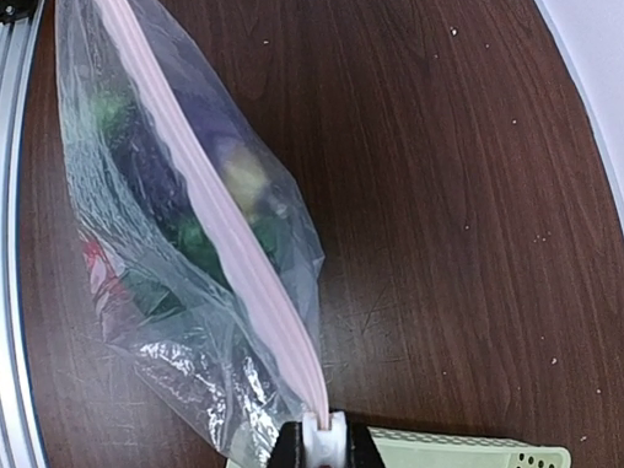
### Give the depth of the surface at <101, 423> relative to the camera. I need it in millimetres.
330 millimeters.

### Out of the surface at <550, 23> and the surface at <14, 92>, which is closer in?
The surface at <14, 92>.

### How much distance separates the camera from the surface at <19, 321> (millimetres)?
337 millimeters.

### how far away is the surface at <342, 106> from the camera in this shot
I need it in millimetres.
420 millimeters.

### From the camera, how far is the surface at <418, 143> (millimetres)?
421 millimeters.

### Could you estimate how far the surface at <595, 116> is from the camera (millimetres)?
467 millimeters.

